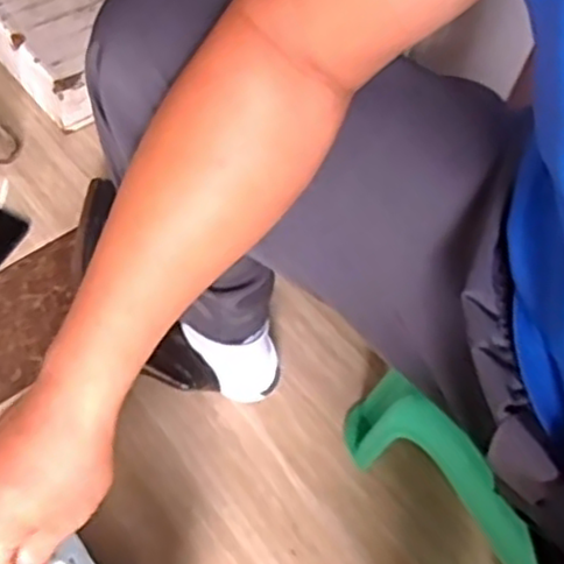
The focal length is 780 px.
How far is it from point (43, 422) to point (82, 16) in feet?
2.691

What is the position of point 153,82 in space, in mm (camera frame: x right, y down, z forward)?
(-81, -126, 475)

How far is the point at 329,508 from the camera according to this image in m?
0.828

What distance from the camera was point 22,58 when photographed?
101.7cm

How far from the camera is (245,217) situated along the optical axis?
42.7 centimetres

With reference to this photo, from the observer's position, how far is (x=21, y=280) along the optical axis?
2.992ft

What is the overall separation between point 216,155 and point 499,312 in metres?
0.191

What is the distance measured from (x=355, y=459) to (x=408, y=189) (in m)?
0.403

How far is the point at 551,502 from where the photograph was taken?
401 millimetres

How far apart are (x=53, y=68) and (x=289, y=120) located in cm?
68.6

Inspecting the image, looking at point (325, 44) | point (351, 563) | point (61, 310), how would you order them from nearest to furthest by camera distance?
1. point (325, 44)
2. point (351, 563)
3. point (61, 310)

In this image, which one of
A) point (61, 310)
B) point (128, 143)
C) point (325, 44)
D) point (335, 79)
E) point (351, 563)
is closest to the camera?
point (325, 44)

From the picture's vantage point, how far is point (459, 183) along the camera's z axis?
0.512 meters

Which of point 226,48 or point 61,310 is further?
point 61,310

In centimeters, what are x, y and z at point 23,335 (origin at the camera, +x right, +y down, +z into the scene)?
(-29.7, 6.1, 87.1)

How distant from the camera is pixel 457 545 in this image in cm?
82.0

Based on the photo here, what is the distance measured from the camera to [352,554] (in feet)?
2.644

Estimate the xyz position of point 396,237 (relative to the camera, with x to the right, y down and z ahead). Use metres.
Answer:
(0.071, -0.030, 0.516)

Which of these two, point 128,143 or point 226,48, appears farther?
point 128,143

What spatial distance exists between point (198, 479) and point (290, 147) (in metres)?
0.494

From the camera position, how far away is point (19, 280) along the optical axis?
91.0cm

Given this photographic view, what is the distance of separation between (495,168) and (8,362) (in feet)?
1.879
